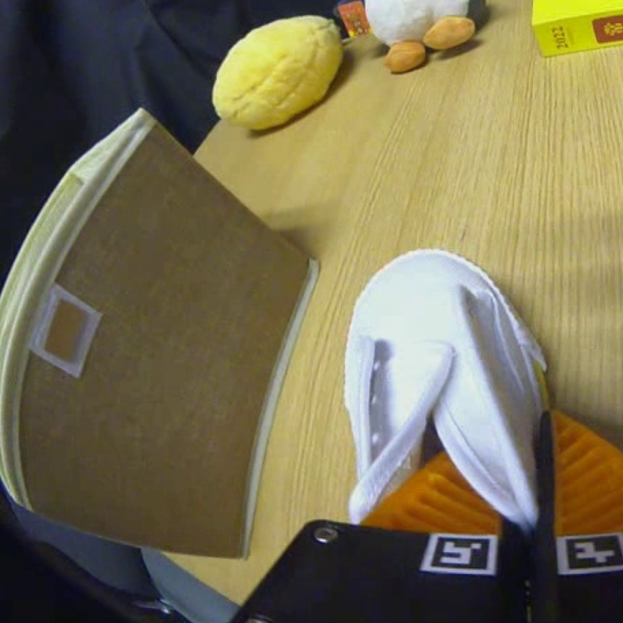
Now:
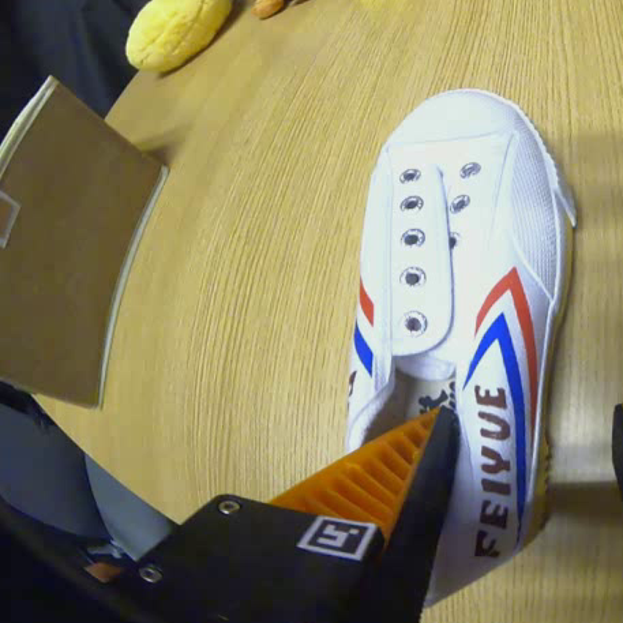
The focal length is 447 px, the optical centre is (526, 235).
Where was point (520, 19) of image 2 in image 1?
out of view
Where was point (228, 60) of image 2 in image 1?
[366, 121]
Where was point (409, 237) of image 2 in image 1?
out of view
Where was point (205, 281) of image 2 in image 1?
hidden
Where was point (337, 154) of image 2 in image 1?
out of view
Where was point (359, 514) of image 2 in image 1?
on the gripper
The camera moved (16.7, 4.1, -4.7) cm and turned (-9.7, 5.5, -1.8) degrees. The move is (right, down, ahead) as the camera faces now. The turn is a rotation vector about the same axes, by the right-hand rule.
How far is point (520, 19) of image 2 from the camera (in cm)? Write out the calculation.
Match in image 1: out of view, so can't triangulate
Depth ~ 30.5 cm
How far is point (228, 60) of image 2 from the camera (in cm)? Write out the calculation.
Match in image 1: (366, 121)
Lens distortion: too large to triangulate
Depth ~ 40.2 cm
